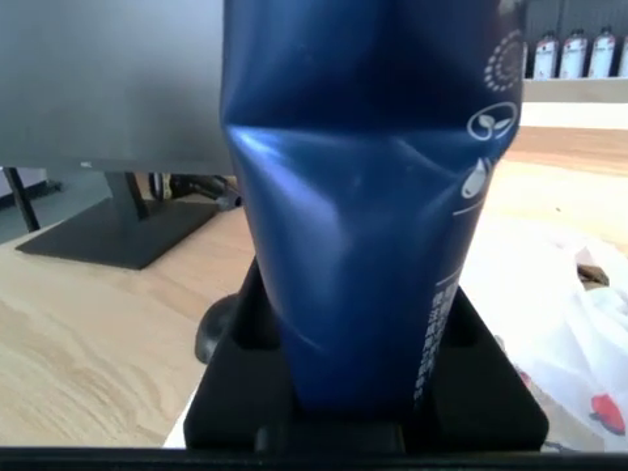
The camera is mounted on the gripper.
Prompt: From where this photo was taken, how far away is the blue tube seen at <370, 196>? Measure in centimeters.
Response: 4.9 centimeters

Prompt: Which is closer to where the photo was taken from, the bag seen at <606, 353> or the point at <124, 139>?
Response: the bag seen at <606, 353>

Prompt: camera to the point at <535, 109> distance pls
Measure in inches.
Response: 14.2 inches

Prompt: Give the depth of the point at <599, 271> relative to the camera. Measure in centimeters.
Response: 32.2 centimeters

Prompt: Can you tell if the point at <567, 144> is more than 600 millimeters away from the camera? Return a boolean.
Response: false

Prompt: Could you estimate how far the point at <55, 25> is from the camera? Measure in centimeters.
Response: 49.7 centimeters

